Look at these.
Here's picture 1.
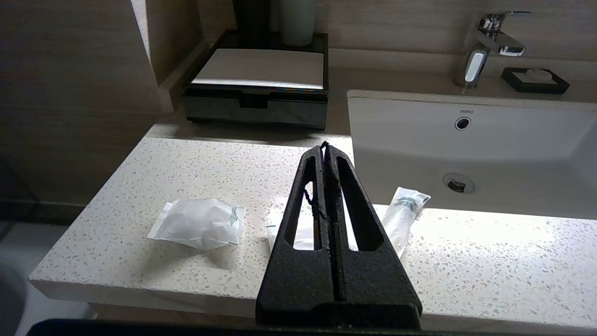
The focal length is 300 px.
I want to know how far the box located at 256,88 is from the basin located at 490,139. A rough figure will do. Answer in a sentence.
I get 485 mm.
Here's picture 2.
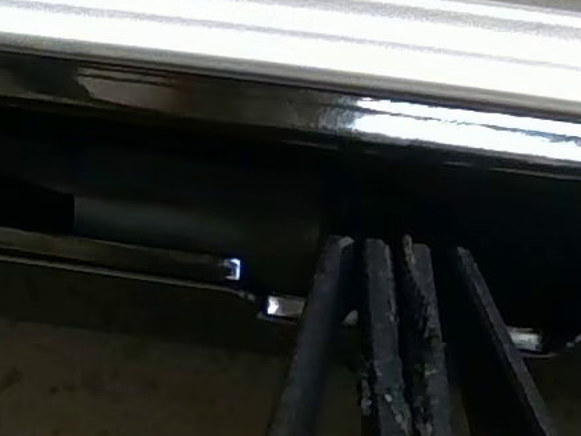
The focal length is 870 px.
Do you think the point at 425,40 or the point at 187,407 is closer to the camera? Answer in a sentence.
It's the point at 425,40.
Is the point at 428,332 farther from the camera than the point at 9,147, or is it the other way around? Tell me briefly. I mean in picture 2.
The point at 9,147.
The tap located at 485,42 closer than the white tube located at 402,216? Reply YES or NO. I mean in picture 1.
NO.
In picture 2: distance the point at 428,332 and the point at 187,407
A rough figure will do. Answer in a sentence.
I get 63 mm.
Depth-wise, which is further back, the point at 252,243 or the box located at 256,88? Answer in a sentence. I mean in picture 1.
The box located at 256,88 is deeper.
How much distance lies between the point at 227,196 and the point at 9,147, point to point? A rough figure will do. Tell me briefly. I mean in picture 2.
Estimated: 31 mm.
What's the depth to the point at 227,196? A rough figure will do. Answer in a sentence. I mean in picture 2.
I'd say 122 mm.
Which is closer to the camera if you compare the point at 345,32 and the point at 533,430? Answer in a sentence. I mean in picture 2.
The point at 533,430 is nearer.
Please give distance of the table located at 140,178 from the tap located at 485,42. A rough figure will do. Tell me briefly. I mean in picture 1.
About 610 mm apart.
